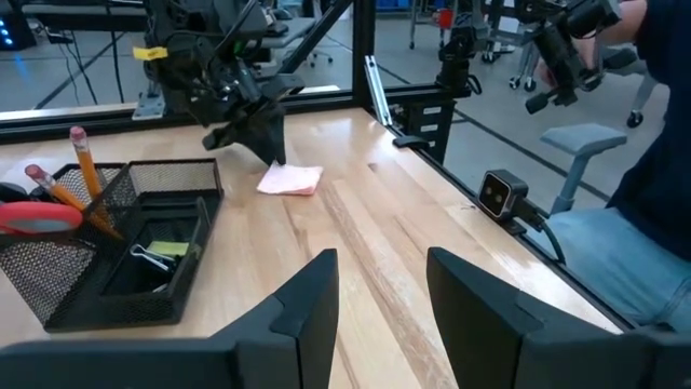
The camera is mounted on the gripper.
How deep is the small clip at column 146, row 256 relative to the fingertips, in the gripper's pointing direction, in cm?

Around 17.7 centimetres forward.

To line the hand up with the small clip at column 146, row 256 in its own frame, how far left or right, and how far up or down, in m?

Move the gripper 0.191 metres left and 0.100 metres down.

